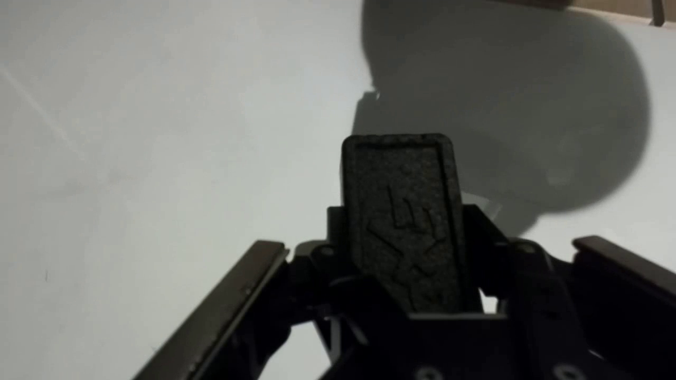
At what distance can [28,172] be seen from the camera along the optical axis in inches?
11.39

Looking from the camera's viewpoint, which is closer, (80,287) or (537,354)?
(537,354)

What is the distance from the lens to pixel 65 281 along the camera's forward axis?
9.93 inches

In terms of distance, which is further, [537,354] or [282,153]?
[282,153]

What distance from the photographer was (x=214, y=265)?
253mm

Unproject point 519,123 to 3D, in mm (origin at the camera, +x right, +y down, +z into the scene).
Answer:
(159, -58, 338)

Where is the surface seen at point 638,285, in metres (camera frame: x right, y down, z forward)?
(0.082, 0.026, 0.106)

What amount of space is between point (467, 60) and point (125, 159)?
314 millimetres

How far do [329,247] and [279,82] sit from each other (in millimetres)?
255

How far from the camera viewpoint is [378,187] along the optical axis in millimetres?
165

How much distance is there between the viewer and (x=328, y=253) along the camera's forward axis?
12.1cm

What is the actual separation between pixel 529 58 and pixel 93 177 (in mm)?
392

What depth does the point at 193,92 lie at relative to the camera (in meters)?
0.34

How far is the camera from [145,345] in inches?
9.14

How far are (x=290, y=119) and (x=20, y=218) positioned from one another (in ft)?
0.68

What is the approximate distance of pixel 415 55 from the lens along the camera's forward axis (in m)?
0.37

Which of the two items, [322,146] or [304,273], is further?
[322,146]

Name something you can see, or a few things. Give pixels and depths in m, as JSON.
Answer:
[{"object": "thin stroke", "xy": [46, 275], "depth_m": 0.255}, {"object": "duster", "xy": [398, 164], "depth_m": 0.171}]
